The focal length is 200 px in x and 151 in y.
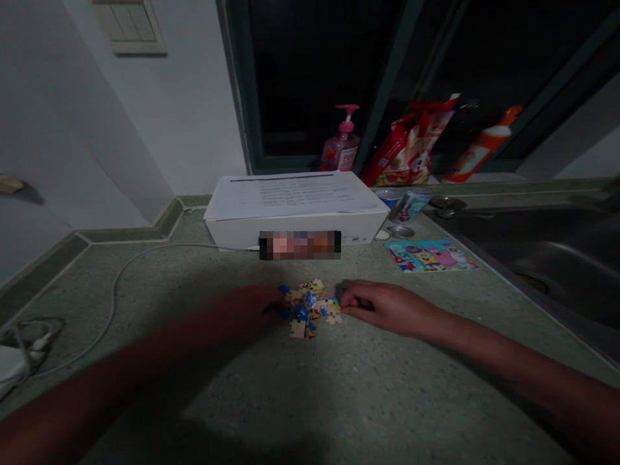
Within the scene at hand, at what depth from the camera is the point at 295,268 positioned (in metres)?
0.40

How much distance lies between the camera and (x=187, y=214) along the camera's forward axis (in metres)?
0.53

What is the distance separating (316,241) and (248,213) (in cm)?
15.6

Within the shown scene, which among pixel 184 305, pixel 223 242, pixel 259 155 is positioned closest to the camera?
pixel 184 305

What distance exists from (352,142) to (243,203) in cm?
37.1

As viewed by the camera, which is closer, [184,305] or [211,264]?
[184,305]

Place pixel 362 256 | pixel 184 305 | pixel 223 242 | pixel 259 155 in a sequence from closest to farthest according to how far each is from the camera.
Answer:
pixel 184 305
pixel 223 242
pixel 362 256
pixel 259 155

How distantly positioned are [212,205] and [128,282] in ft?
0.84

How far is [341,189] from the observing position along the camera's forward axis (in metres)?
0.46

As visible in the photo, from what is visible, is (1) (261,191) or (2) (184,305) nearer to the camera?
(2) (184,305)

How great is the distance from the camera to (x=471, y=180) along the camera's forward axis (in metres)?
0.77

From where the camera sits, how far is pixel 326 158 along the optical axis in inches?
21.37

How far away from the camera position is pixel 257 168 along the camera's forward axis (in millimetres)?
612

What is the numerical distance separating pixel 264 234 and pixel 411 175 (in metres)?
0.45

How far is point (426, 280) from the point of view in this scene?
1.357 feet

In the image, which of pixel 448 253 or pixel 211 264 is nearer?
pixel 211 264

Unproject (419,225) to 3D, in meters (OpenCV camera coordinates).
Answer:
(0.273, -0.025, 0.562)

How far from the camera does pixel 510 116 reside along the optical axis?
1.831 feet

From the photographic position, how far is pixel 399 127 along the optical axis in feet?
1.78

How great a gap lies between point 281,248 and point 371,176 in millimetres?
425

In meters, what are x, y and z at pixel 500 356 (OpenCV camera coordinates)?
(0.198, 0.174, 0.246)

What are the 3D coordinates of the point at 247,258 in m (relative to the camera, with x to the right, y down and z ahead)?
(-0.136, 0.074, 0.415)

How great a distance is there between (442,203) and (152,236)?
793 millimetres
